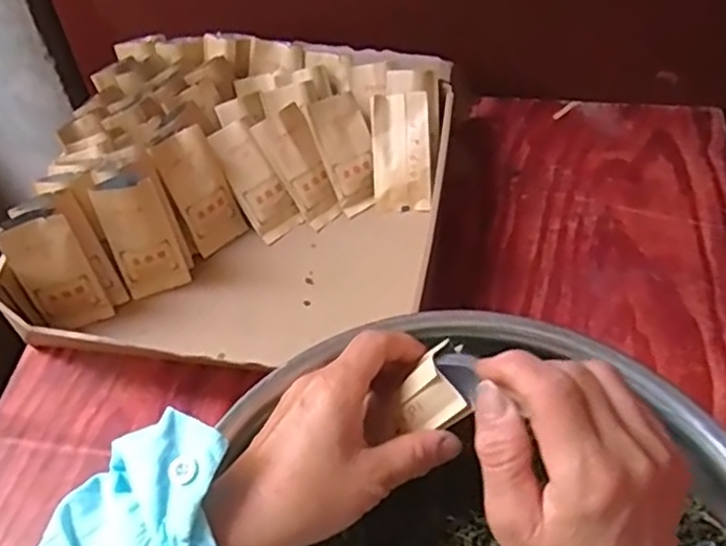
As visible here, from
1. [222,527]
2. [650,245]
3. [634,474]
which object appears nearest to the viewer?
[634,474]

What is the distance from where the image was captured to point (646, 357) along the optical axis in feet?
1.758

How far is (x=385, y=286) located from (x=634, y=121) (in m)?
0.322

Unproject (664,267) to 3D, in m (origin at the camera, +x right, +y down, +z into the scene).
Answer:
(0.257, -0.005, 0.587)

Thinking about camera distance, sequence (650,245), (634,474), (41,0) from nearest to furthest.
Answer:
(634,474)
(650,245)
(41,0)

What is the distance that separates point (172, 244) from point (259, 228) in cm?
8.4

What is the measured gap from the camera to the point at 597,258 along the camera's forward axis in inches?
23.59

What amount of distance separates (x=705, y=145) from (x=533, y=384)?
1.657 feet

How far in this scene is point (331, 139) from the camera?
622mm

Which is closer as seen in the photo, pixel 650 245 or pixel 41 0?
pixel 650 245

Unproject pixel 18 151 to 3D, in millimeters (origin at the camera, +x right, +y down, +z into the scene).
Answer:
(-446, -157, 890)

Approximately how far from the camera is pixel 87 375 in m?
0.547

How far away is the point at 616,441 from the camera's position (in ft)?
0.903

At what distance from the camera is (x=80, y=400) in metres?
0.531

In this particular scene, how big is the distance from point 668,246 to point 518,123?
0.648 feet

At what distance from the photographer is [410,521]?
0.382m

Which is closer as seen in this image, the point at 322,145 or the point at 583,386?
the point at 583,386

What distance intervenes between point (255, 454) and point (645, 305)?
374mm

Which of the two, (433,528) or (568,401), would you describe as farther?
(433,528)

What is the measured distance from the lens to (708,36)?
742 millimetres

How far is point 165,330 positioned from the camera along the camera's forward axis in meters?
0.573

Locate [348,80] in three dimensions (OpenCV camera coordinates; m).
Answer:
(-0.013, -0.179, 0.638)

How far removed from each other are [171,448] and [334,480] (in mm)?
77
